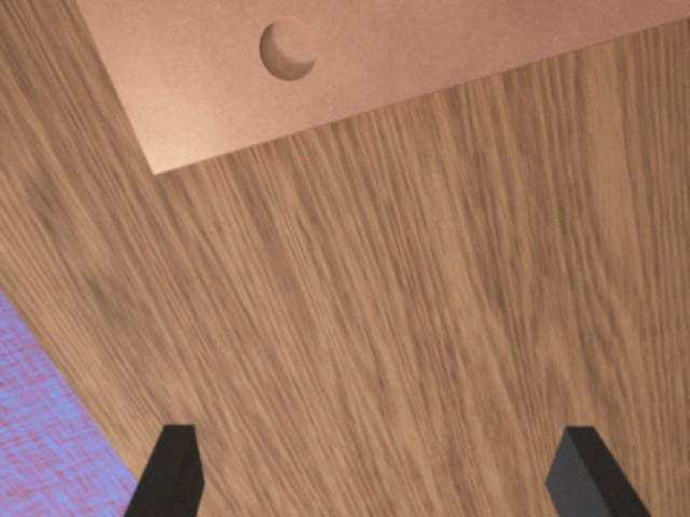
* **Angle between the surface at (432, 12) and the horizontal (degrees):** 0
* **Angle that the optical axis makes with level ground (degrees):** 67
